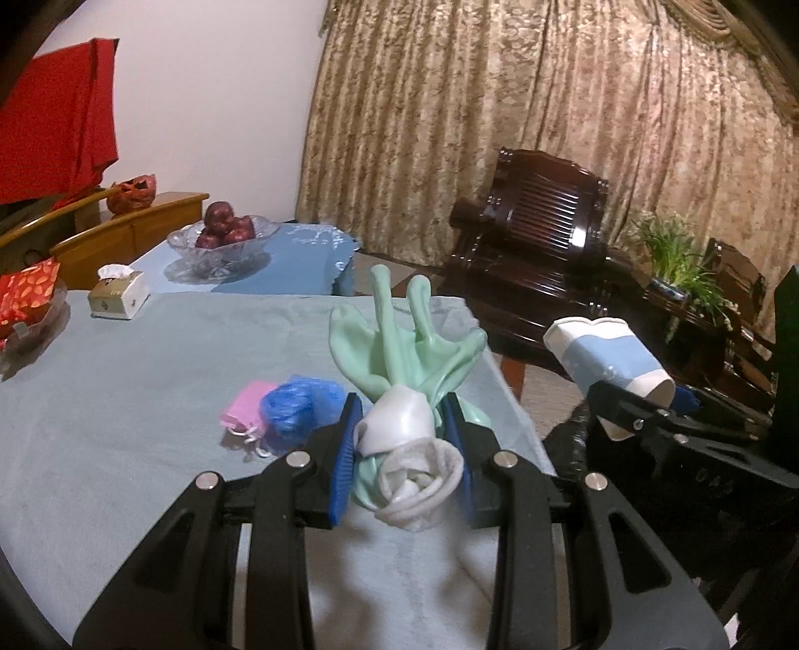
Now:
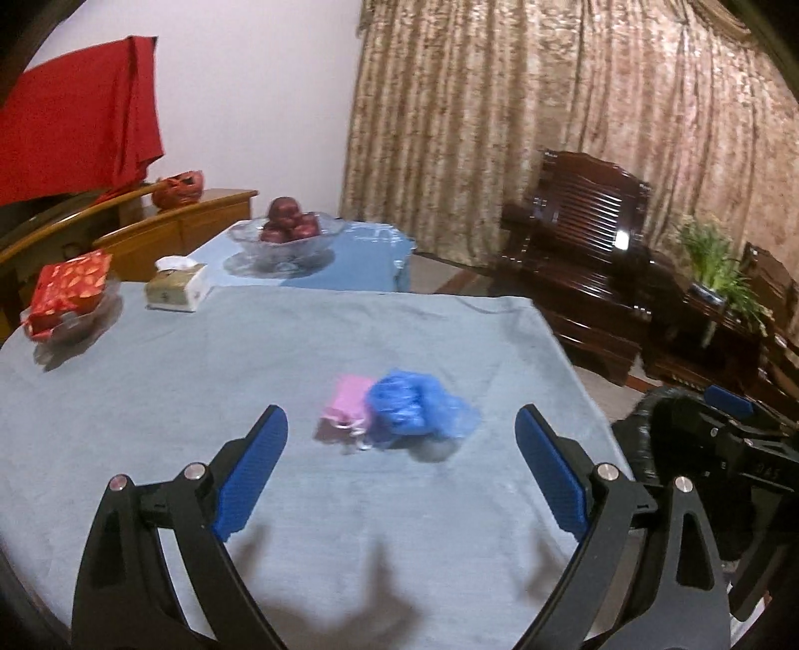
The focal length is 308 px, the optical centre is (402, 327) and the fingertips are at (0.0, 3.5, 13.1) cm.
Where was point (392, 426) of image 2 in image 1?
[282, 434]
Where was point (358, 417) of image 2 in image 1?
[251, 425]
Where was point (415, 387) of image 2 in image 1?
[308, 394]
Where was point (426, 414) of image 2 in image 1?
[315, 422]
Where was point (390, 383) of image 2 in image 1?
[286, 390]
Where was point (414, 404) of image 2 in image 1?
[305, 411]
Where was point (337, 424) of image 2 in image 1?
[234, 431]
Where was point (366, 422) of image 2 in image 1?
[259, 430]
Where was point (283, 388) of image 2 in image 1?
[204, 395]
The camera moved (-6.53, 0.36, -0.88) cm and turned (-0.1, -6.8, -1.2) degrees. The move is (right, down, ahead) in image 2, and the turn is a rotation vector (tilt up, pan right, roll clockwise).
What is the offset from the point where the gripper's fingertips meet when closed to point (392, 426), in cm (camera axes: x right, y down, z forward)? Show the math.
Match in image 1: (282, 434)
Lens distortion: too large to triangulate
Estimated depth ≈ 26.4 cm
Right of the camera ≈ -0.9 cm
Down from the camera ≈ 8.8 cm
Offset = (right, down, depth) − fingertips = (-0.9, 8.8, 26.4) − (0.0, 3.5, 13.1) = (-0.9, 5.3, 13.3) cm
If I closed now, would that point be between the fingertips? no
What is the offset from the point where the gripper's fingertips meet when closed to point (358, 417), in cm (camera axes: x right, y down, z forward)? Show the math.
Match in image 1: (251, 425)
Lens distortion: too large to triangulate
Estimated depth ≈ 26.3 cm
Right of the camera ≈ -3.9 cm
Down from the camera ≈ 8.0 cm
Offset = (right, down, depth) − fingertips = (-3.9, 8.0, 26.3) − (0.0, 3.5, 13.1) = (-3.9, 4.5, 13.2) cm
If I closed now, would that point be between the fingertips? no
